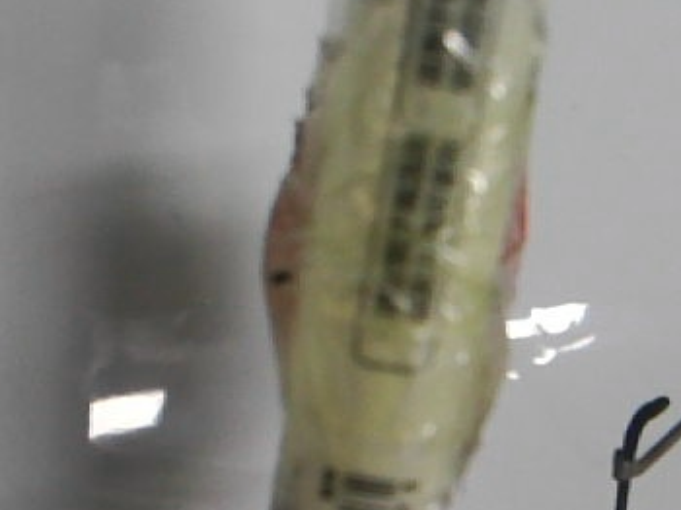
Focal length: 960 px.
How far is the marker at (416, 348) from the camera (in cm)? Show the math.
Physical size: about 1.9 cm
Opposite edges: (273, 332), (505, 358)
Apparent size = sqrt((505 - 273)^2 + (358 - 332)^2) = 233 px
Depth = focal length * physical size / apparent size = 960 * 1.9 / 233 = 7.8 cm
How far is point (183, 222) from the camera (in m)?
0.115
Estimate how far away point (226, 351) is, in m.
0.121
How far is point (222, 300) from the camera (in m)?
0.120
